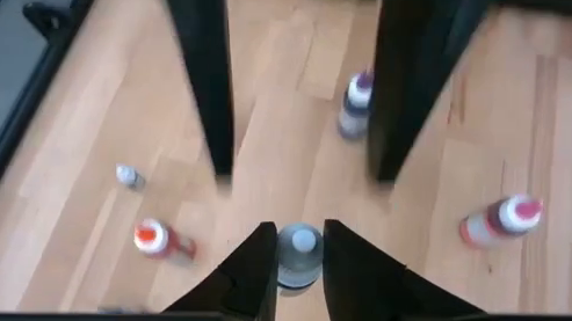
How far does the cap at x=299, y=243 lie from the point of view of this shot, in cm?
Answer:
about 10.3 centimetres
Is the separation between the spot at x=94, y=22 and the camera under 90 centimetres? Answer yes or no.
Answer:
yes
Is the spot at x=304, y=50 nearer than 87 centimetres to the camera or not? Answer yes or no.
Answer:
yes
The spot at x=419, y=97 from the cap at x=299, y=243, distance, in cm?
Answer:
about 5.0 centimetres
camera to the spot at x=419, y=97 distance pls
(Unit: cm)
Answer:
about 10.0 centimetres
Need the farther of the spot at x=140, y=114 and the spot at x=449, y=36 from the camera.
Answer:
the spot at x=140, y=114
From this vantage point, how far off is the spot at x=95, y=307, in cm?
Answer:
about 39.6 centimetres
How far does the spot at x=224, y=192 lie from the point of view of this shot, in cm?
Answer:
about 44.0 centimetres
